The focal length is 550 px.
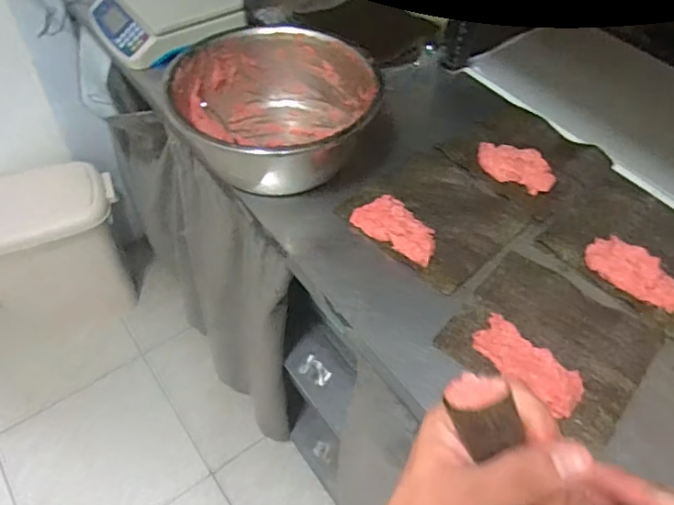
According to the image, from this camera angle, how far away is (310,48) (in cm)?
84.1

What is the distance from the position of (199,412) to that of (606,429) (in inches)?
42.51

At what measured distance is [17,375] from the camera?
1.44m

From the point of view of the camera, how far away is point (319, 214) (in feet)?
2.49

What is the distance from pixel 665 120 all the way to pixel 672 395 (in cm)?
57.5

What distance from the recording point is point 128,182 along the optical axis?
1.52 meters

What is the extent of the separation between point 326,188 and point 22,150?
3.565 ft

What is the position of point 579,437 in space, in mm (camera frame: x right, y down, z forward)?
(246, 187, 559)

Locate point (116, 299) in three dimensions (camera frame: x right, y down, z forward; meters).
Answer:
(-0.614, 0.132, 1.538)

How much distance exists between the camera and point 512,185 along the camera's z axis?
0.80 meters

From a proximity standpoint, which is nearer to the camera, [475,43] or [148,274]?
[475,43]

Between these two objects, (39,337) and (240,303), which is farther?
(39,337)

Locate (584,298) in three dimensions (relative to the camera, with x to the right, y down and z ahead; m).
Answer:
(0.298, 0.056, 0.667)

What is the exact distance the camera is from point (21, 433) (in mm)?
1367

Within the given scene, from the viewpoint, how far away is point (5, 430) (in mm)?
1358

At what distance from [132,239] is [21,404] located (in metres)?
0.53

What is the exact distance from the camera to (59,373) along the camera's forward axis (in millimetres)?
1467

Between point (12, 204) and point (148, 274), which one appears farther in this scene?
point (148, 274)

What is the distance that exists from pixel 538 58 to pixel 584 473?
94.5cm

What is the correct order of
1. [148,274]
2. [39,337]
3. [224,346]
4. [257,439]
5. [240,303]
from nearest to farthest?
[240,303] < [224,346] < [257,439] < [39,337] < [148,274]

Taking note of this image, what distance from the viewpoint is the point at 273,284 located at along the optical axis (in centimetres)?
83.1

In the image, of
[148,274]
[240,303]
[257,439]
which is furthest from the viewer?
[148,274]

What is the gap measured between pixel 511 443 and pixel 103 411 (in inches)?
54.53
